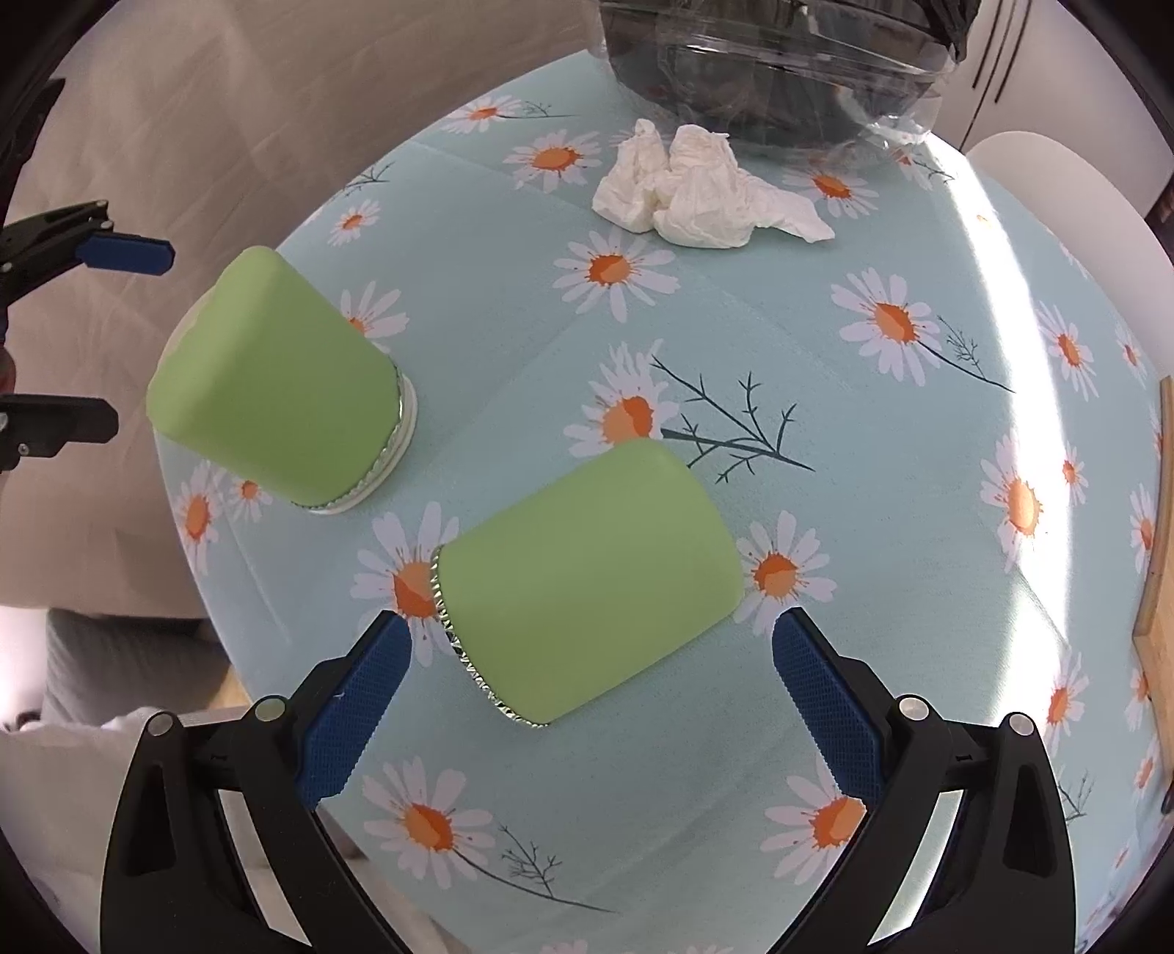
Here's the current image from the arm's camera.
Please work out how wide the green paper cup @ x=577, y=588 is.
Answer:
Maybe 8.3 centimeters.
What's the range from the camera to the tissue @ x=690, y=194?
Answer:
I'd say 15.2 centimeters.
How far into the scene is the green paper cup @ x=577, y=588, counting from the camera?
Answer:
Roughly 12.1 centimeters from the viewpoint.
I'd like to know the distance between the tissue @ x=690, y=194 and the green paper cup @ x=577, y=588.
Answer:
Looks like 15.6 centimeters.
